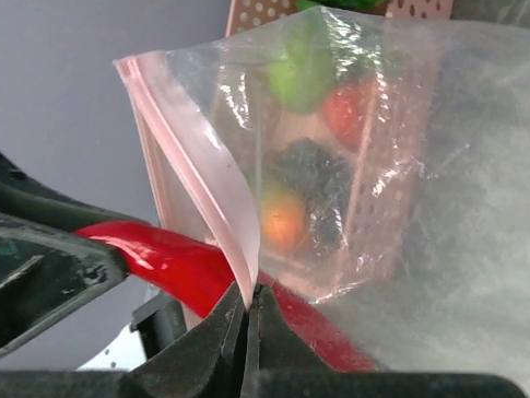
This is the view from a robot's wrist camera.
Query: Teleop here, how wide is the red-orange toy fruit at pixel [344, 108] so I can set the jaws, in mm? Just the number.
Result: 37
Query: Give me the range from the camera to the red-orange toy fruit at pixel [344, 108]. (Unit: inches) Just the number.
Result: 15
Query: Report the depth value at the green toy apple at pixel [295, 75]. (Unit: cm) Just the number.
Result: 35
